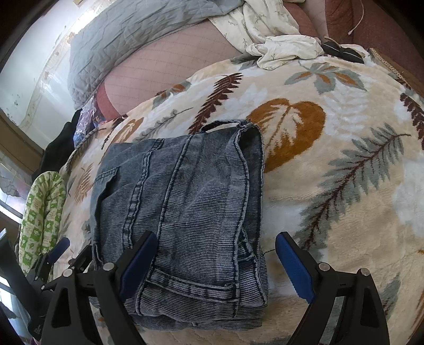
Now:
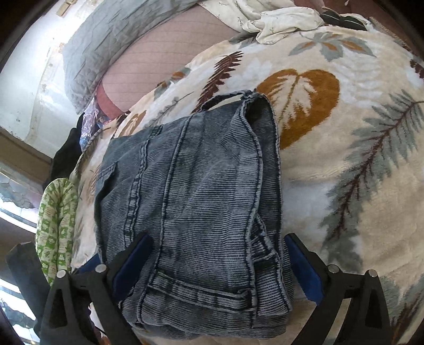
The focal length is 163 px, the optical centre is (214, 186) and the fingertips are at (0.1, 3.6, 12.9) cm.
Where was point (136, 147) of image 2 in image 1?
[139, 156]
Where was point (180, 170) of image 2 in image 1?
[179, 182]
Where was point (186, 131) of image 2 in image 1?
[187, 149]
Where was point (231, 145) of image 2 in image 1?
[224, 166]
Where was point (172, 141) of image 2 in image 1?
[174, 156]
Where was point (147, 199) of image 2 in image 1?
[147, 204]
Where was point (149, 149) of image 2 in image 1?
[152, 160]
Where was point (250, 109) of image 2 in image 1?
[243, 137]
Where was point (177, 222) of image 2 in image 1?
[176, 226]
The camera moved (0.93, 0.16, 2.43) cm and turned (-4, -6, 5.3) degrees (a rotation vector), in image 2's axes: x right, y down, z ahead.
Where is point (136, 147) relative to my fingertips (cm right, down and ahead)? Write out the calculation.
Match in image 1: (139, 156)
Lens distortion: large, but it has little effect on this depth
Corrected for the turn = (139, 156) rotated by (4, 6, -5.3) degrees = (155, 152)
Shift in x = 155 - 136 = 19 px
Pixels from centre = 155 - 214 = -59 px
Depth = (focal length * move right - pixels from centre * move ahead) / shift = (163 * 0.93 - (-59) * 2.43) / 19 = (151.59 - (-143.37)) / 19 = 294.96 / 19 = 15.5 cm
Right of the camera ≈ -8.2 cm
Down from the camera ≈ -4.2 cm
Offset = (right, down, depth) - fingertips = (-8.2, -4.2, 15.5) - (0.1, 3.6, 12.9) = (-8.3, -7.8, 2.6) cm
Between the fingers? no
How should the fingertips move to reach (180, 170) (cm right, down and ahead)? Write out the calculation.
Match in image 1: (179, 182)
Lens distortion: small
Corrected for the turn = (179, 182) rotated by (4, 6, -5.3) degrees = (196, 173)
Shift in x = 196 - 180 = 16 px
Pixels from centre = 196 - 214 = -18 px
Depth = (focal length * move right - pixels from centre * move ahead) / shift = (163 * 0.93 - (-18) * 2.43) / 16 = (151.59 - (-43.74)) / 16 = 195.33 / 16 = 12.2 cm
Right of the camera = (x - centre x) * depth / focal length = (180 - 214) * 12.2 / 163 = -2.5 cm
Down from the camera = (y - centre y) * depth / focal length = (170 - 186) * 12.2 / 163 = -1.2 cm
Offset = (right, down, depth) - fingertips = (-2.5, -1.2, 12.2) - (0.1, 3.6, 12.9) = (-2.6, -4.8, -0.7) cm
Between the fingers? no
